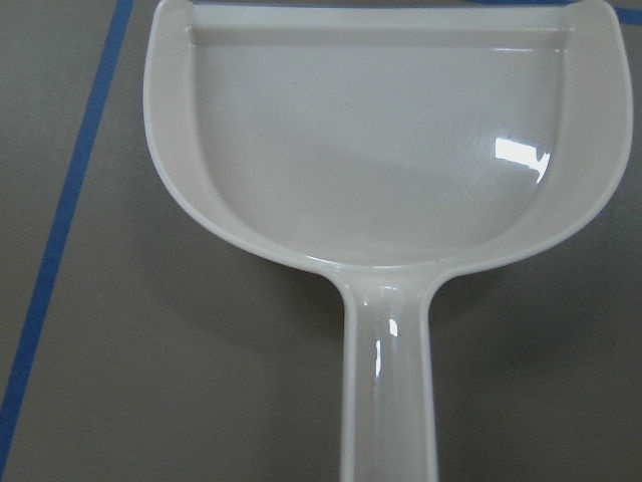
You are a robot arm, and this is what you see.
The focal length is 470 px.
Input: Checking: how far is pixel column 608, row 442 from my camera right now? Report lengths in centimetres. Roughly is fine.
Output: Approximately 22 centimetres.
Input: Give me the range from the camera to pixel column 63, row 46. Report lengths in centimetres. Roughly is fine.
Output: It's roughly 27 centimetres from the lens.
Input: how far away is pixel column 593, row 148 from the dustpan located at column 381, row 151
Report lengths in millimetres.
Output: 104 millimetres or so.
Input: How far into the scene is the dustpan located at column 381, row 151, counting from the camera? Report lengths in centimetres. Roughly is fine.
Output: About 25 centimetres.
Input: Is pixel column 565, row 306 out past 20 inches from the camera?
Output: no
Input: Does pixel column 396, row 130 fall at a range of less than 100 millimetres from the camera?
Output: no
